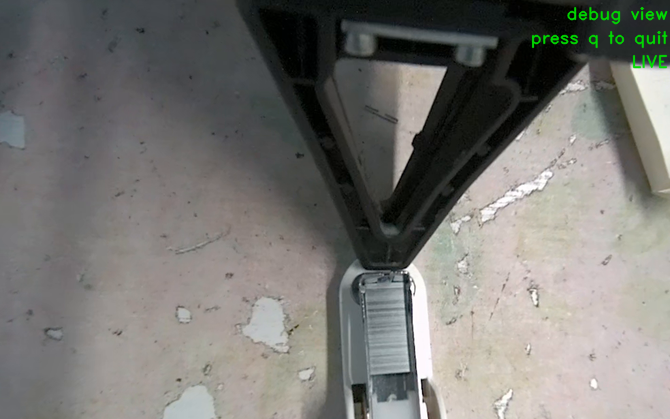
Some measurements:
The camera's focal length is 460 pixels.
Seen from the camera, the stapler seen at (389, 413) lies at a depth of 127 mm.
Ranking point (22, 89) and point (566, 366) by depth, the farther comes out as point (22, 89).
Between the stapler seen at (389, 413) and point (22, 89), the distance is 143 mm.
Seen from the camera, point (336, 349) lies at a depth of 142 mm.
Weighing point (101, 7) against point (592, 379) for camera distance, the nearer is point (592, 379).
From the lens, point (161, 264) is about 151 mm away.
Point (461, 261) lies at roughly 150 mm from the camera.
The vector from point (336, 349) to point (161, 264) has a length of 58 mm.
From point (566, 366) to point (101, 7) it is 186 mm.
